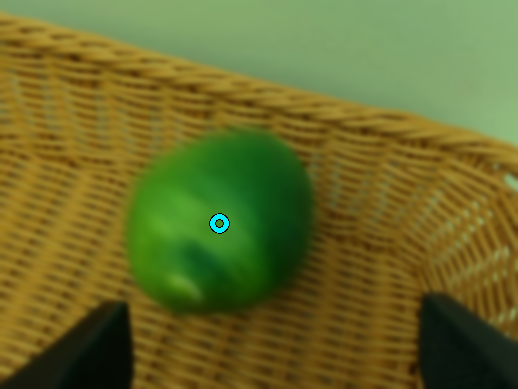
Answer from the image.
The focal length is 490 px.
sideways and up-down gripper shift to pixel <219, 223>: left by 17 millimetres, then up by 4 millimetres
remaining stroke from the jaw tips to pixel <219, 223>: 49 millimetres
